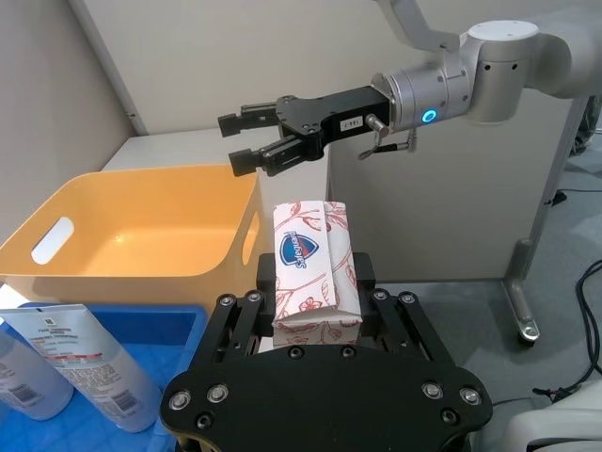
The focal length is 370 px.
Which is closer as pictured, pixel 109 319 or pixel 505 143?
pixel 109 319

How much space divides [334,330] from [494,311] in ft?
3.815

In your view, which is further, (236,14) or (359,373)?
(236,14)

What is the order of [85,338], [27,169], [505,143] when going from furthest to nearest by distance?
[505,143], [27,169], [85,338]

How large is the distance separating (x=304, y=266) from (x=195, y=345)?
0.850ft

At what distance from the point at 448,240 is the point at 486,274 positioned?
195 millimetres

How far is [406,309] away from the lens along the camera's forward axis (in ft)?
0.478

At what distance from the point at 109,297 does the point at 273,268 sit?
0.319 meters

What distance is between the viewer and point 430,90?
0.307 meters

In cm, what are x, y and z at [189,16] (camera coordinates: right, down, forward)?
(-22.3, -42.2, 73.6)

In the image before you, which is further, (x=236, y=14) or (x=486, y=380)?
(x=486, y=380)

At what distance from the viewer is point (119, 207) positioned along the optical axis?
511mm

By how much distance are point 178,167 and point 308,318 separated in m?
0.362

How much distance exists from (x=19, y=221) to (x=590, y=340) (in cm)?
137.5

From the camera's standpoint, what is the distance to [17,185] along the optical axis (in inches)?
23.87

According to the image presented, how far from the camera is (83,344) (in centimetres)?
28.8

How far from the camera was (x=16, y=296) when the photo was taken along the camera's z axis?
1.695 feet

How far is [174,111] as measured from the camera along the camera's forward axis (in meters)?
0.886

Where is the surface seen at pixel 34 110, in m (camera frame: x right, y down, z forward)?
(-0.471, -0.206, 0.648)

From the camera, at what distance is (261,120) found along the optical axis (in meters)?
0.334

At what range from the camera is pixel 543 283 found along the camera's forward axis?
3.910ft

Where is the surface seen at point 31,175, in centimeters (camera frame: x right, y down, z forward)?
(-46.9, -8.9, 63.9)

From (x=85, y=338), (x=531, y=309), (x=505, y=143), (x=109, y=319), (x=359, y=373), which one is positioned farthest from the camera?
(x=531, y=309)
